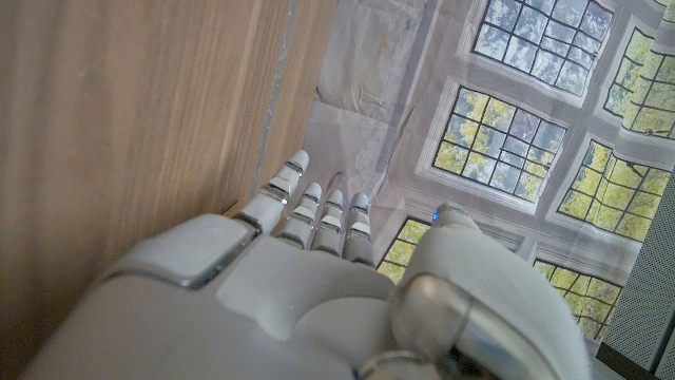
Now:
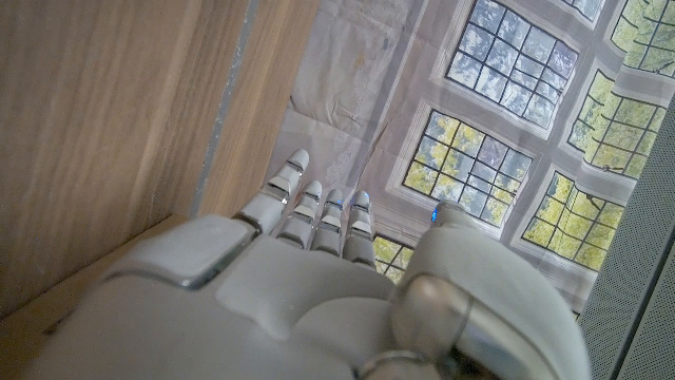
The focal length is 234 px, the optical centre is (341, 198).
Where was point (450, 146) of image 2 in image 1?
[480, 122]
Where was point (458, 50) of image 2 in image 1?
[484, 22]
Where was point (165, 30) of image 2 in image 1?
[240, 25]
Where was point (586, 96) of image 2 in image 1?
[623, 58]
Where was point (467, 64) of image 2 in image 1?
[494, 36]
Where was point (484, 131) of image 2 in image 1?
[515, 104]
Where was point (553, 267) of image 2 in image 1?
[591, 239]
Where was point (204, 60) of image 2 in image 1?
[262, 53]
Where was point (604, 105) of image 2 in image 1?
[644, 65]
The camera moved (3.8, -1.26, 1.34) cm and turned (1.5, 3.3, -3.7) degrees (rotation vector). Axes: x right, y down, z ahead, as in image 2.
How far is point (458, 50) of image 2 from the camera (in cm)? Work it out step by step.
In image 1: (484, 22)
Lens distortion: small, but non-square pixels can throw off triangulation
Estimated depth ≈ 48.6 cm
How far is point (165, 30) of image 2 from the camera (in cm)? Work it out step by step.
In image 1: (240, 25)
Lens distortion: small, but non-square pixels can throw off triangulation
Estimated depth ≈ 14.4 cm
